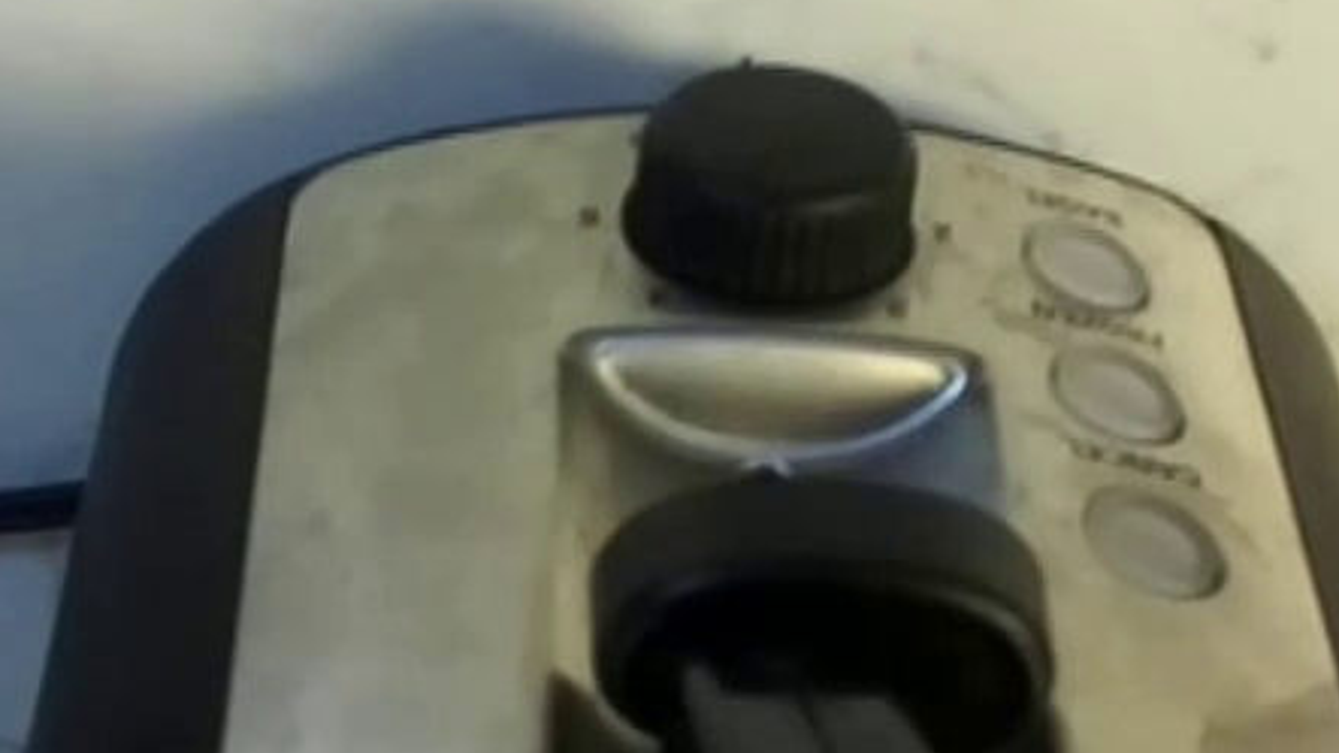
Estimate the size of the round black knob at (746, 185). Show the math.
Actual span: about 2.7 cm
Opposite edges: (633, 185), (911, 185)
Apparent span = 911 - 633 = 278 px
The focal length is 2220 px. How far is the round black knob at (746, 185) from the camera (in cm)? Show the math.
Distance from the camera = focal length * actual span / apparent span = 2220 * 2.7 / 278 = 21.6 cm
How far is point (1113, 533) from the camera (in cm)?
19.9
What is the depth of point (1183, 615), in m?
0.19
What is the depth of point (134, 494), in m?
0.23
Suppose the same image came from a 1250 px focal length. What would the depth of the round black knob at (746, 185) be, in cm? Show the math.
Distance from the camera = focal length * actual span / apparent span = 1250 * 2.7 / 278 = 12.1 cm
